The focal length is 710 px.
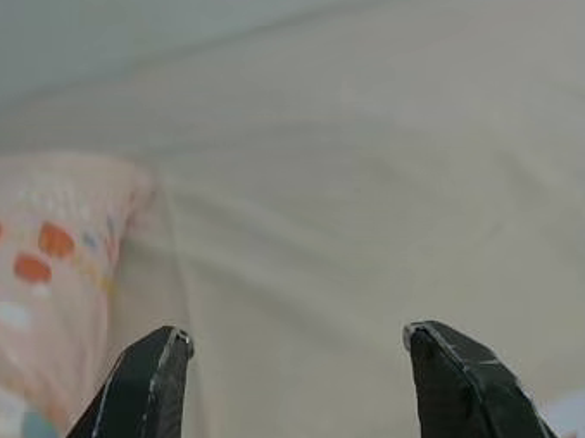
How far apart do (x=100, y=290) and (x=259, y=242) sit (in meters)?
0.13

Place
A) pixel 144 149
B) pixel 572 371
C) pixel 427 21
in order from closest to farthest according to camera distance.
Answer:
1. pixel 572 371
2. pixel 144 149
3. pixel 427 21

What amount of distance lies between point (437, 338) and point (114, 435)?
5.1 cm

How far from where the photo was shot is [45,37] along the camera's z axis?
2.845 feet

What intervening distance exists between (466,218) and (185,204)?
0.25 metres

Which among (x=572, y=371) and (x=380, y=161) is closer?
(x=572, y=371)

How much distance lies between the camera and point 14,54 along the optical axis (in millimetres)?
869

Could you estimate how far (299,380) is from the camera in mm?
426

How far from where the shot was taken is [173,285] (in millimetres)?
535

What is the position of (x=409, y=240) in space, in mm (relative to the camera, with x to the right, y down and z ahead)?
(84, 16, 503)

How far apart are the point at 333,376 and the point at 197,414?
0.289 feet

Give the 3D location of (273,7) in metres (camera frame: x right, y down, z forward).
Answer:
(-0.025, -0.269, 0.912)

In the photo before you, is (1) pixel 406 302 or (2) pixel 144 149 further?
(2) pixel 144 149

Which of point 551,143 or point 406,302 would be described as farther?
point 551,143

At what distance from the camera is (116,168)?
0.63m

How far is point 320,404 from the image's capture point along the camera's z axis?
405 mm

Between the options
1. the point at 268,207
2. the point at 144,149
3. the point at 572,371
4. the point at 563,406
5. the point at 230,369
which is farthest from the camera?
the point at 144,149

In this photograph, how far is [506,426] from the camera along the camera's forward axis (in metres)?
0.08

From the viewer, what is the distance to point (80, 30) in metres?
0.87

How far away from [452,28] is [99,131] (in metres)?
0.41

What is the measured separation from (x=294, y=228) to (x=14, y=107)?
19.69 inches

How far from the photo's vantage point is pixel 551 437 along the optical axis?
78 millimetres

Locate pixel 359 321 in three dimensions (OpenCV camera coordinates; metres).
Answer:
(0.043, 0.067, 0.451)
